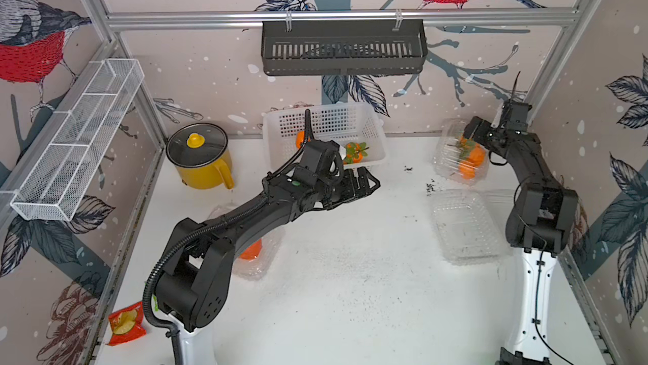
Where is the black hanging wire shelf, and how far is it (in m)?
(289, 47), 0.957 m
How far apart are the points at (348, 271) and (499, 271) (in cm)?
37.8
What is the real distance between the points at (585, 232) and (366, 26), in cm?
76.0
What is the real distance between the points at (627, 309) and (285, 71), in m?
0.949
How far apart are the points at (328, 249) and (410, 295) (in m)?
0.230
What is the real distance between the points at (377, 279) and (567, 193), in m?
0.453
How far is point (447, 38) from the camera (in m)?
1.024
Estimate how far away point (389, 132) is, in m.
1.268
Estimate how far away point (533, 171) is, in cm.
75.5
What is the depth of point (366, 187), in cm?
78.9
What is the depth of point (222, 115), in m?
1.221
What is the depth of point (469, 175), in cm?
107.3
